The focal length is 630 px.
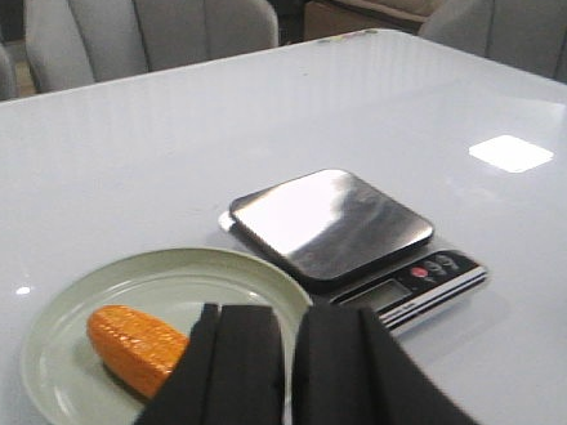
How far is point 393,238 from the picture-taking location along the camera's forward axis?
517 millimetres

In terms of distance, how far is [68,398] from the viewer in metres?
0.404

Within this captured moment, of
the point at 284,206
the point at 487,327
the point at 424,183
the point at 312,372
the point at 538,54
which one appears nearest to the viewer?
the point at 312,372

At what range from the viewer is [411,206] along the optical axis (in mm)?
634

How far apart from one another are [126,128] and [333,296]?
16.90 inches

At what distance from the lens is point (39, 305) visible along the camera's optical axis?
50.1cm

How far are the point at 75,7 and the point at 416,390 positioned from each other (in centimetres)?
119.0

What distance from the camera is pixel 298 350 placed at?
0.346 ft

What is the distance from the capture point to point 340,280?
47.4cm

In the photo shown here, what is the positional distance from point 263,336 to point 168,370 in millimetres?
294

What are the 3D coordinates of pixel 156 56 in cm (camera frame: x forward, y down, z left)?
(125.7, -31.1, 25.2)

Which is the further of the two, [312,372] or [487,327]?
[487,327]

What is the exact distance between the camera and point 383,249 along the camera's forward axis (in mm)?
504

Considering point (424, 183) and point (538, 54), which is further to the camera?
point (538, 54)

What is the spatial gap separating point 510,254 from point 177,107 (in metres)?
0.480

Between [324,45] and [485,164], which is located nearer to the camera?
[485,164]

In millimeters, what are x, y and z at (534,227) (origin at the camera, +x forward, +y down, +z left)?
(605, 14, -240)

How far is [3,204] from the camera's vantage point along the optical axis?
24.93 inches

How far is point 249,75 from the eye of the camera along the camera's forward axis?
37.65 inches

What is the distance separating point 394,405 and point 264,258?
1.424 feet

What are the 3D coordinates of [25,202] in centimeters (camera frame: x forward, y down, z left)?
(63.6, -1.0, 25.8)

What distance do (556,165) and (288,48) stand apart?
0.522m

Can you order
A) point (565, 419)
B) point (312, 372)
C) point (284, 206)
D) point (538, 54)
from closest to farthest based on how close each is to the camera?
1. point (312, 372)
2. point (565, 419)
3. point (284, 206)
4. point (538, 54)
